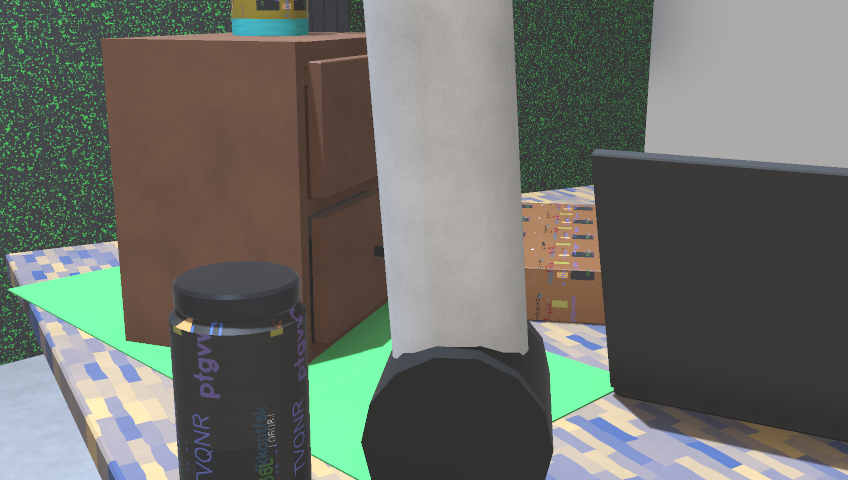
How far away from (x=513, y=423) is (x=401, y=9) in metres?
0.169

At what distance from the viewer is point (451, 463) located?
0.376m

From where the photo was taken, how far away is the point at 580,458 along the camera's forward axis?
1.950 ft

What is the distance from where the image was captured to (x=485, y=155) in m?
0.361

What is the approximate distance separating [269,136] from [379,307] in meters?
0.245

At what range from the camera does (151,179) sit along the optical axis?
2.453 feet

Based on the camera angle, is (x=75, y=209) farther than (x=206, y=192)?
Yes

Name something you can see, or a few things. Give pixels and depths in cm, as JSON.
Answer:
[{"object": "jar", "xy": [240, 373], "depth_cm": 47.0}]

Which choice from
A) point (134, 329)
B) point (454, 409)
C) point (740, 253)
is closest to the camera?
point (454, 409)

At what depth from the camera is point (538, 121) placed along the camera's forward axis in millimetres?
4880

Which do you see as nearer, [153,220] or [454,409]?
[454,409]

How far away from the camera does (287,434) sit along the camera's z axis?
49.2 cm

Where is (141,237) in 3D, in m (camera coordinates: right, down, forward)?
(-0.236, -0.002, 0.765)

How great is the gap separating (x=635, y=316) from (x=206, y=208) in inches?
13.61

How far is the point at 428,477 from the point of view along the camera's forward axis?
1.242 feet

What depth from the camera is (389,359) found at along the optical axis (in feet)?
1.364

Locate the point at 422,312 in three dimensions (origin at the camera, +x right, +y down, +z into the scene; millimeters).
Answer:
(-1, 30, 377)

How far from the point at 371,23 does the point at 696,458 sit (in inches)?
15.00
